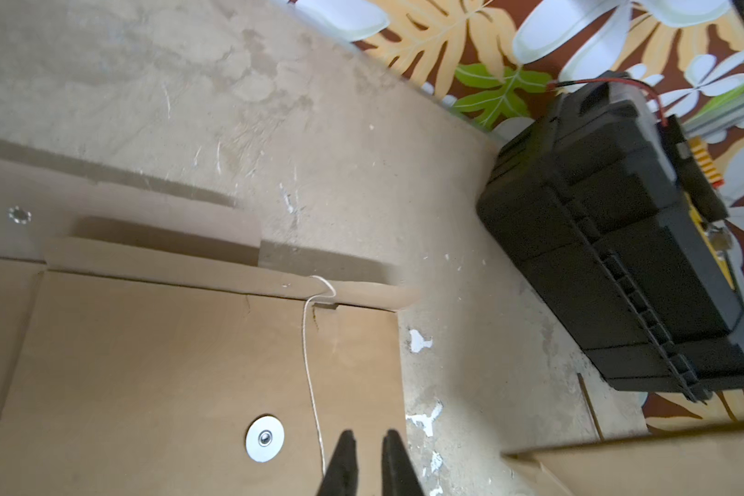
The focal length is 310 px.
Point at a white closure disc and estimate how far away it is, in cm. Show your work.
Location: (266, 430)
Edge pixels: (245, 438), (284, 438)
Span in the image = 284 - 245 = 39 px
True span ~ 2.3 cm
Distance = focal length * true span / span in the image = 310 * 2.3 / 39 = 18.3 cm
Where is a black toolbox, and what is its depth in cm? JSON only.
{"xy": [584, 207], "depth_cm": 34.7}
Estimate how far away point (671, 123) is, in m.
0.353
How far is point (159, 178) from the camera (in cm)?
21.1
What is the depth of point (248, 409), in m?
0.196
